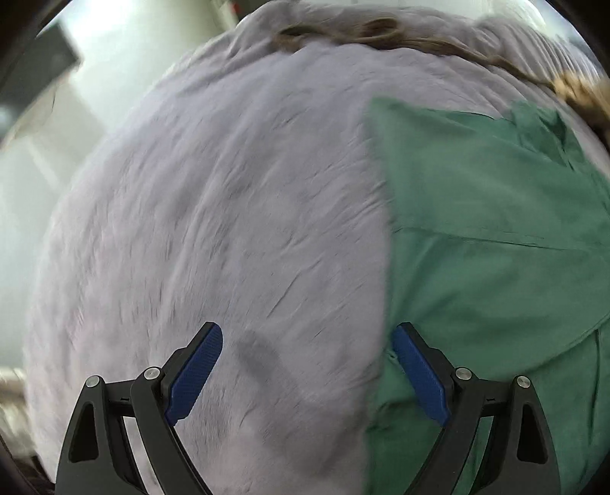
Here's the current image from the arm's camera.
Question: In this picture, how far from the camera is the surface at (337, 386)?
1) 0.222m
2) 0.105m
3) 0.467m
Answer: 2

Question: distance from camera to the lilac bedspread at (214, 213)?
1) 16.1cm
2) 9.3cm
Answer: 1

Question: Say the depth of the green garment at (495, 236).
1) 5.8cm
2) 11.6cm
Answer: 2

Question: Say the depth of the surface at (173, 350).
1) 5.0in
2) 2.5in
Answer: 1

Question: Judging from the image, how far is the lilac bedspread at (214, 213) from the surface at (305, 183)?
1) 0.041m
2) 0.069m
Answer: 2

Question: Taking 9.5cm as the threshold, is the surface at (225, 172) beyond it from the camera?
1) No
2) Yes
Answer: 2

